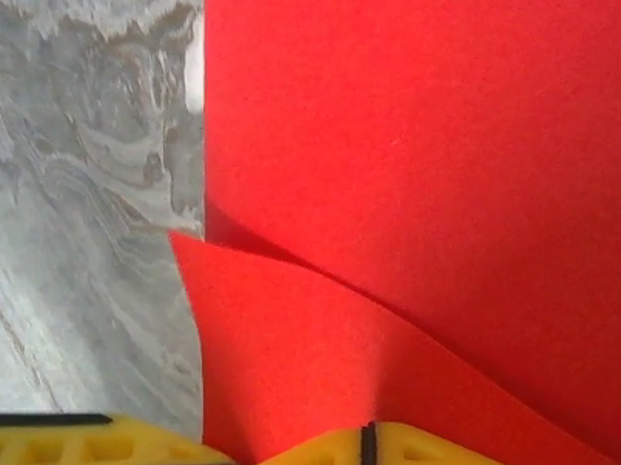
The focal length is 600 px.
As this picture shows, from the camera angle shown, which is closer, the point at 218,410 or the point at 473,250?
the point at 473,250

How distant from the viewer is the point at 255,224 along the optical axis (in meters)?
0.108

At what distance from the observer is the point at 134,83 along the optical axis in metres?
0.133

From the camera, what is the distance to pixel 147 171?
138 millimetres

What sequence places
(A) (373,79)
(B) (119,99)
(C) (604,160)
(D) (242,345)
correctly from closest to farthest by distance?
(C) (604,160), (A) (373,79), (D) (242,345), (B) (119,99)

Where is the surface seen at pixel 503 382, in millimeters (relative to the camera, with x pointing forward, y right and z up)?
(75, 25, -19)

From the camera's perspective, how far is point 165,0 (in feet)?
0.384

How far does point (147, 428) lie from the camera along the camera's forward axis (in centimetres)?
13.9

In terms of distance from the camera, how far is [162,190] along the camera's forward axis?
13.4 cm

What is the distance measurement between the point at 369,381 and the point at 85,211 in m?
0.108

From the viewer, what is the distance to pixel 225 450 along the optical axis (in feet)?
0.431

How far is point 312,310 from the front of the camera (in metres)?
0.101

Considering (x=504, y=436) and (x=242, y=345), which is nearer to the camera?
(x=504, y=436)

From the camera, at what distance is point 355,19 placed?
3.17 inches

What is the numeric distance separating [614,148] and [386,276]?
0.123 ft

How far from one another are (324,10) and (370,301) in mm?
42

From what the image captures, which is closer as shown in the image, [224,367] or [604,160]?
[604,160]

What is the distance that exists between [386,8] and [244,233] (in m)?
0.050

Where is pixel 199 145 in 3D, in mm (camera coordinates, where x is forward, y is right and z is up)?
(119, -21, 17)

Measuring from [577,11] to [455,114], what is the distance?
0.018 meters

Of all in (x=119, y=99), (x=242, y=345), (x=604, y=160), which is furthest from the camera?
(x=119, y=99)

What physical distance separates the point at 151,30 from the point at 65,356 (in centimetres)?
13.1

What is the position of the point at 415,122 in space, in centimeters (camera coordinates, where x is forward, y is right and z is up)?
(7.7, 1.4, 1.4)
